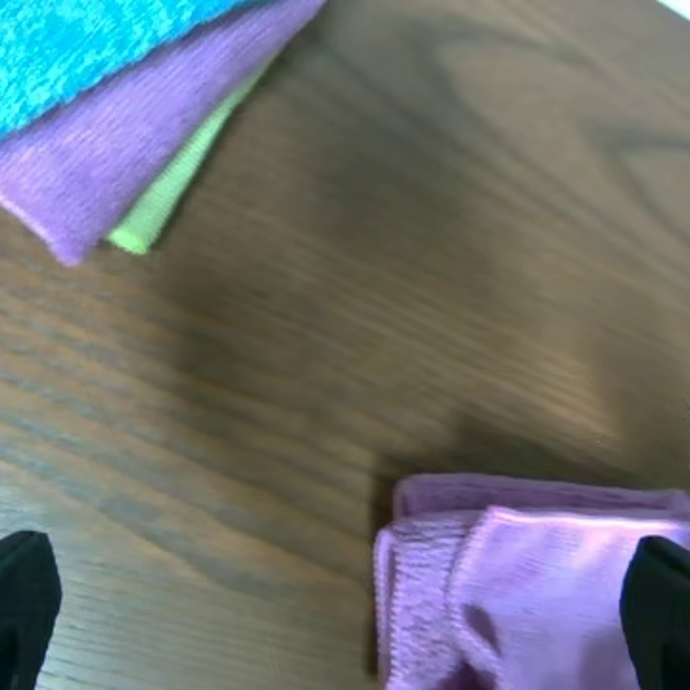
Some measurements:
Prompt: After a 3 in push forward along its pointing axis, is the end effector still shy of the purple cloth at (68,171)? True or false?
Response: True.

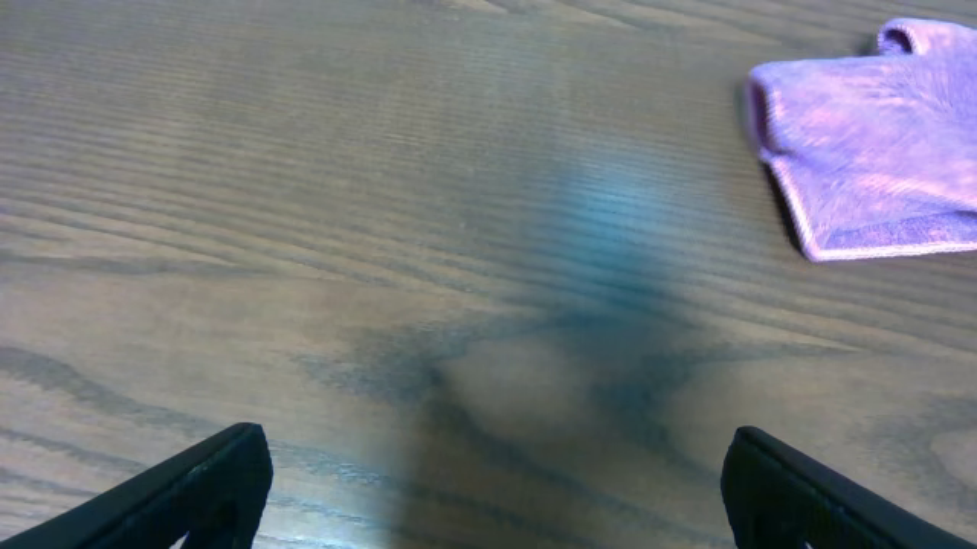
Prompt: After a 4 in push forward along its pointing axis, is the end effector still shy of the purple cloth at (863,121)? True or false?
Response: True.

